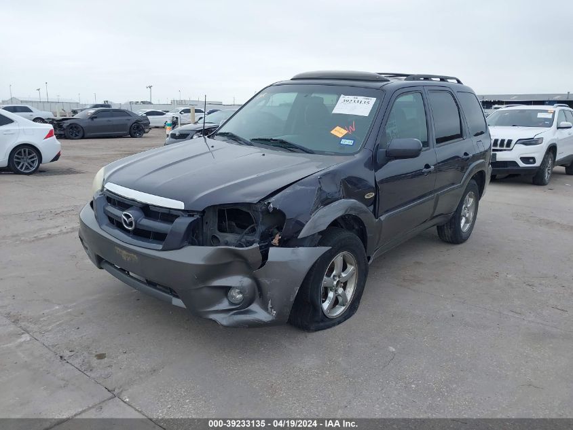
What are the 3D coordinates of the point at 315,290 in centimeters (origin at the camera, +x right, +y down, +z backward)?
(20, 52, -341)

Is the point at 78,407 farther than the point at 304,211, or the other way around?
the point at 304,211

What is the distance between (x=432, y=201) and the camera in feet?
16.5

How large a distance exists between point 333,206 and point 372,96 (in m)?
1.36

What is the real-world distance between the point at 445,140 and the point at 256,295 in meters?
3.04

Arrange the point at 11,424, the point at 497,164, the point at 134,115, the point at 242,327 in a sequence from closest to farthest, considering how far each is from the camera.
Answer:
the point at 11,424
the point at 242,327
the point at 497,164
the point at 134,115

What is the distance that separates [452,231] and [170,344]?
3.83 m

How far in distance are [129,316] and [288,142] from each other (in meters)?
1.91

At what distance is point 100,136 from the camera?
22.5 metres

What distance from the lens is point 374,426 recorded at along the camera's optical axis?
2.69 metres

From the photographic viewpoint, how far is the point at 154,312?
3937 mm

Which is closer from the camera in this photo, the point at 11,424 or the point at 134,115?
the point at 11,424

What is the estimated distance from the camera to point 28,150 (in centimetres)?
1046

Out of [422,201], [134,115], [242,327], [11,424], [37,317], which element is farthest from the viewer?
[134,115]

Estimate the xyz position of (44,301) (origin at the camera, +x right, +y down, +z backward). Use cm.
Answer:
(-198, 71, -406)

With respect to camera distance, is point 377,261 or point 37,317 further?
point 377,261

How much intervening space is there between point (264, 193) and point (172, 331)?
129 cm

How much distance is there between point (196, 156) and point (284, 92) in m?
1.34

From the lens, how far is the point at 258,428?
2.66m

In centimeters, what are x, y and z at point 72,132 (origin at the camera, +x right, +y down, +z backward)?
(-927, -357, -2149)

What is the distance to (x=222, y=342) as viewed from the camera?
11.6 feet

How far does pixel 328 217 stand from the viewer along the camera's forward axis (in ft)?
11.2

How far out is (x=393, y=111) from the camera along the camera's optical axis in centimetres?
435
